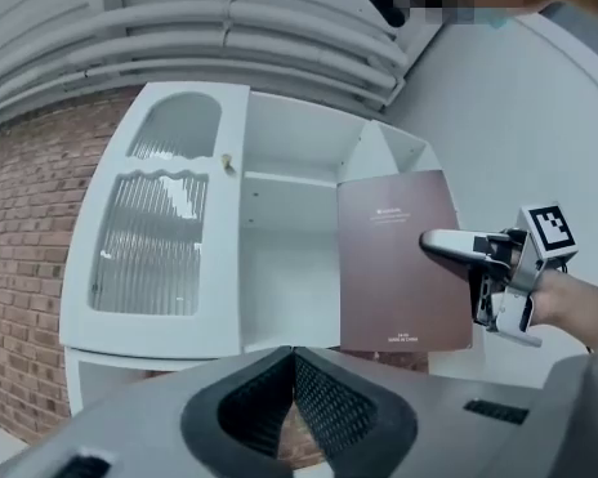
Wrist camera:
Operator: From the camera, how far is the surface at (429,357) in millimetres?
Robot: 599 mm
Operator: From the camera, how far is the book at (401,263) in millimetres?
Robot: 230 mm
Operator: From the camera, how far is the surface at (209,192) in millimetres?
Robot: 309 mm
